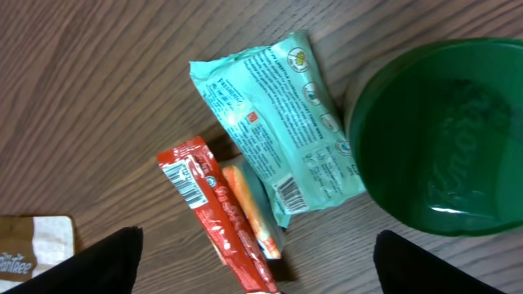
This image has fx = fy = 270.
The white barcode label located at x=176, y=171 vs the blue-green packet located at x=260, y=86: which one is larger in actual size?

the blue-green packet

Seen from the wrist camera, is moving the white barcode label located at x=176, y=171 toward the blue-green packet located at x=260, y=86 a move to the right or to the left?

right

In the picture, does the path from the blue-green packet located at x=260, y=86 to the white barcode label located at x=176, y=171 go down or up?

down

